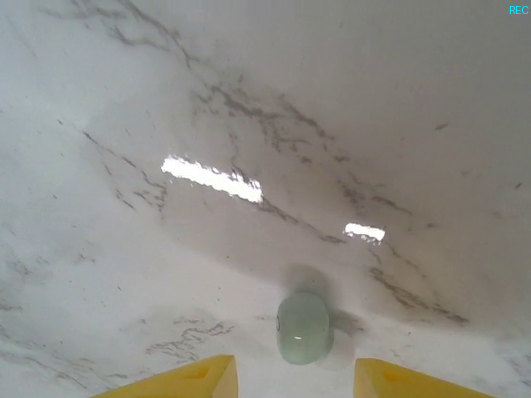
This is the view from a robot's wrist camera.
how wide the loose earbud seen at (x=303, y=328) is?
0.6 in
